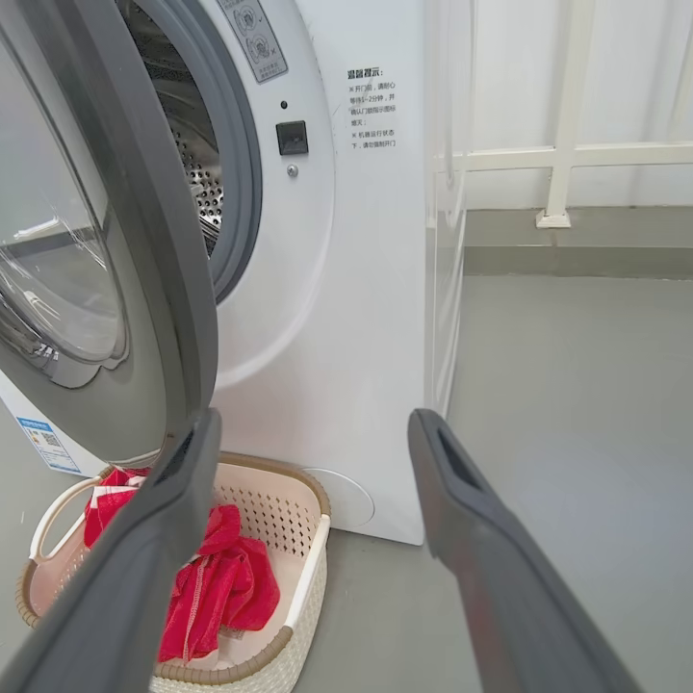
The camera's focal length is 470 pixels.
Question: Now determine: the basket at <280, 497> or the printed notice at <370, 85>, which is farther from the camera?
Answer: The basket, by depth.

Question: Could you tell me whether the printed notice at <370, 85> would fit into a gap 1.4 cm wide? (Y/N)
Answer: N.

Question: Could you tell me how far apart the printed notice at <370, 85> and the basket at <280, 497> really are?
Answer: About 431 mm, straight-line.

